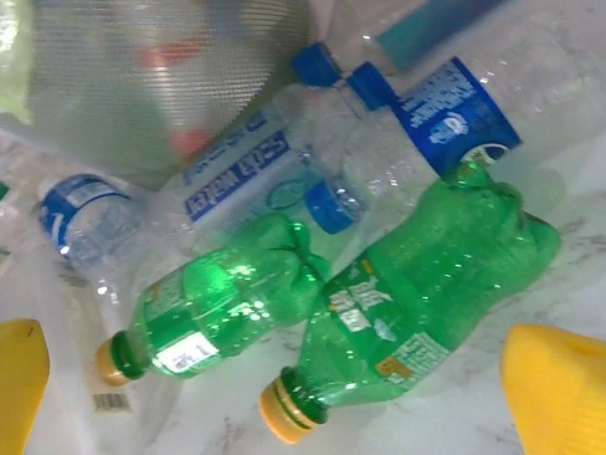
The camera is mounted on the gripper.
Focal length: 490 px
Q: Measure the width of the green bottles from the image.
A: It measures about 58 millimeters.
Q: Need depth of the green bottles from the camera.
A: Close to 263 millimeters.
